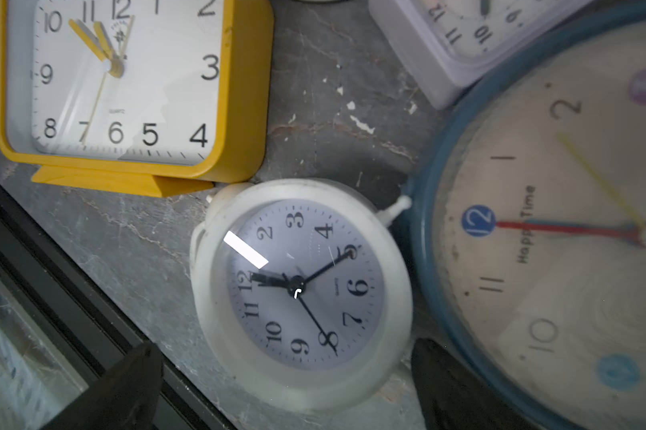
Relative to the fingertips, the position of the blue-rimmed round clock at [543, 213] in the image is higher.
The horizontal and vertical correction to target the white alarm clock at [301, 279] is 0.5 cm to the right and 1.1 cm up.
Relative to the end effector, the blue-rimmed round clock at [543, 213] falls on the right.
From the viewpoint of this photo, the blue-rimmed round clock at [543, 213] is 8.7 cm away.
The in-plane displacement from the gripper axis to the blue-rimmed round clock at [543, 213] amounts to 8.3 cm to the right and 4.6 cm up.
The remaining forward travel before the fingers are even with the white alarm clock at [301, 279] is 2.4 cm.
